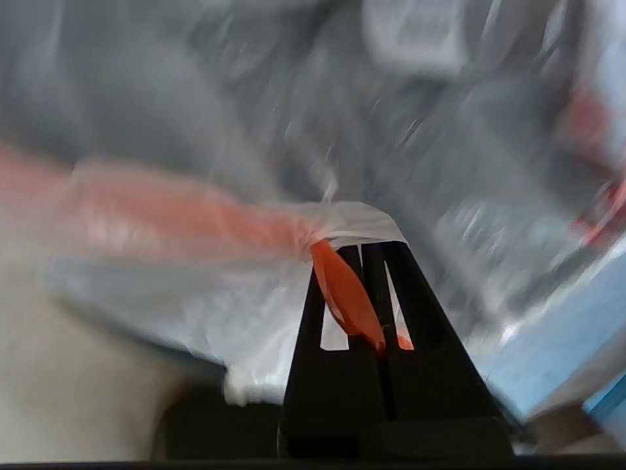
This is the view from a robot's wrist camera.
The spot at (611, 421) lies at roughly 46.2 inches from the camera.
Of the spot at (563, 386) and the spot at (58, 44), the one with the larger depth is the spot at (563, 386).
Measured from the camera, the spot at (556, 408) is 44.9 inches away.
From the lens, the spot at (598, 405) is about 47.2 inches away.
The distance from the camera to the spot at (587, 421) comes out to 45.3 inches.
